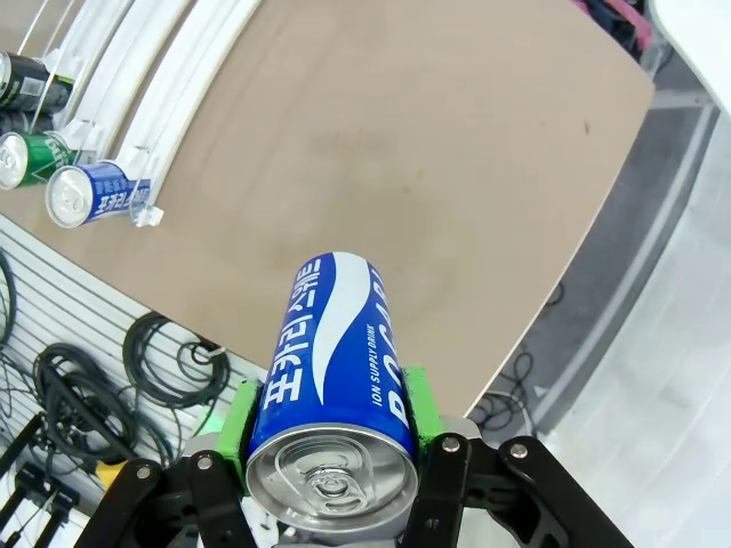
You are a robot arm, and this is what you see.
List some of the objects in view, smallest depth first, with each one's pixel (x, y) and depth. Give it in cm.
green beverage can: [25, 159]; 26.1 cm
black coiled cable: [9, 311]; 56.0 cm
black coiled cable: [70, 433]; 61.4 cm
black coiled cable: [143, 375]; 61.8 cm

